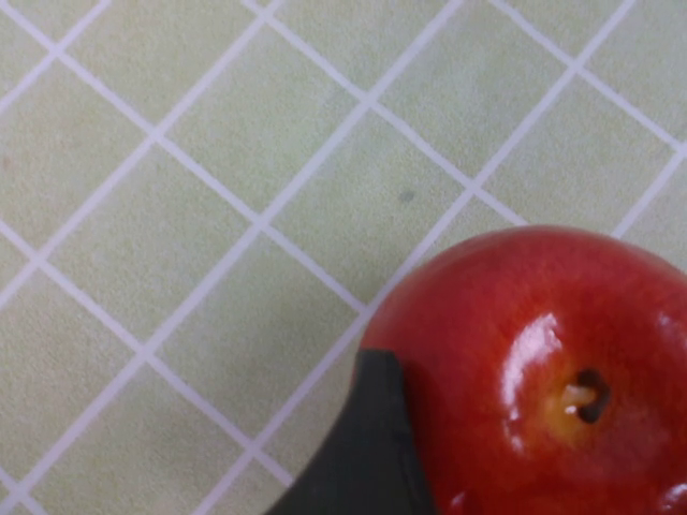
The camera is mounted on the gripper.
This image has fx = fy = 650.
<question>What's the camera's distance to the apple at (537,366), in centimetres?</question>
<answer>It's about 10.1 centimetres away.</answer>
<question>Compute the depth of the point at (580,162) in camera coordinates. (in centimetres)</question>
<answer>Somewhere near 18.4 centimetres.</answer>
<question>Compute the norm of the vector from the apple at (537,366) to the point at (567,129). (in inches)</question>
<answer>Around 4.2 inches.</answer>
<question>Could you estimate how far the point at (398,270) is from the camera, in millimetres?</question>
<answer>Roughly 179 millimetres from the viewpoint.</answer>
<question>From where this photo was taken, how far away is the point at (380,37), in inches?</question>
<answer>The depth is 7.5 inches.</answer>
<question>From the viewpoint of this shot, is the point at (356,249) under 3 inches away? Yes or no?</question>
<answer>no</answer>
